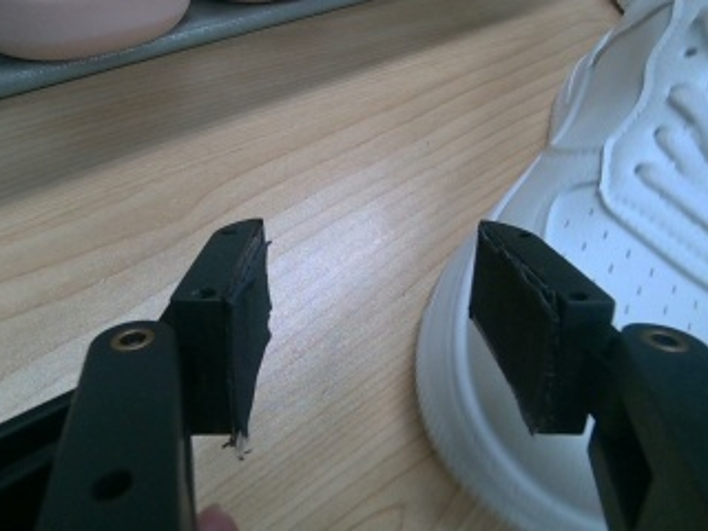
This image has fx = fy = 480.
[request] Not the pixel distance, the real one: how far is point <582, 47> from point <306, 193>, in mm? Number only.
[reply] 242
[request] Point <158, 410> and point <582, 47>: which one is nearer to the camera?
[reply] point <158, 410>
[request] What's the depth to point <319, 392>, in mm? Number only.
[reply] 157
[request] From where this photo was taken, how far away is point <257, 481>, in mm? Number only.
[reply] 139
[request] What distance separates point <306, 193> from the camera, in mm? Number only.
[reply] 195
